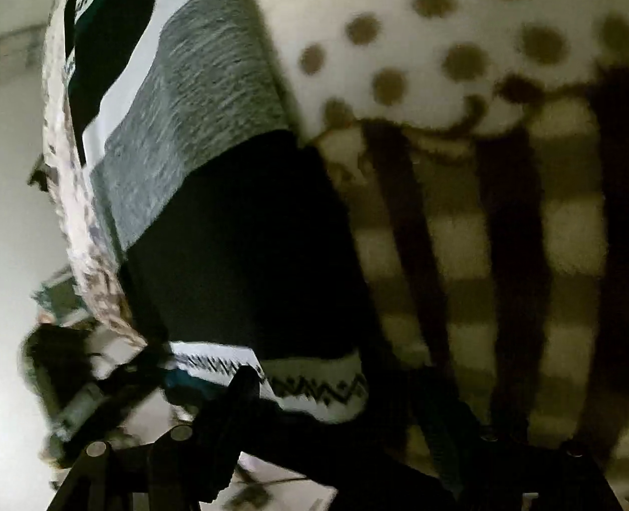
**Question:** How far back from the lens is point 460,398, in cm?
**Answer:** 8.3 cm

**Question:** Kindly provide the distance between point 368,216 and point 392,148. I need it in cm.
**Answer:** 1.9 cm

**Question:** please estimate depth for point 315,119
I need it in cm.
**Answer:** 7.7 cm

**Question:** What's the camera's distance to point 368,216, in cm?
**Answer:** 8.0 cm

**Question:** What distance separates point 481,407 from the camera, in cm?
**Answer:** 7.9 cm

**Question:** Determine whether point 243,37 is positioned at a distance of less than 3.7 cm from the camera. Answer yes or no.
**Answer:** No

